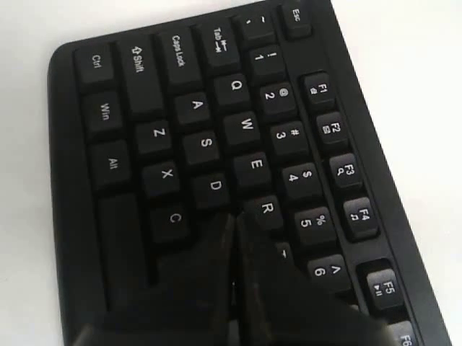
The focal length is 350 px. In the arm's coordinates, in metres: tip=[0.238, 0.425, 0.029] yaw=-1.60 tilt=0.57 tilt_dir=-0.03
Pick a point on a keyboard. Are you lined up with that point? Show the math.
Keyboard: at (232, 109)
Where the gripper would land: (232, 254)
Gap right in the picture ~ -0.002 m
Gap up in the picture ~ 0.062 m
Picture right, in the arm's axes = (cos(yaw), sin(yaw)) = (cos(-1.60), sin(-1.60)) = (-0.029, -1.000)
Picture up, in the arm's axes = (-sin(yaw), cos(yaw)) = (1.000, -0.029)
Move = gap right * picture right + gap up * picture up = -0.002 * (-0.029, -1.000) + 0.062 * (1.000, -0.029) = (0.062, 0.000) m
New position = tip + move = (0.238, 0.425) + (0.062, 0.000) = (0.300, 0.425) m
Distance to move = sqrt(0.062**2 + 0.000**2) = 0.062 m
Lined up (within 0.02 m)? 0.062 >= 0.02, so no
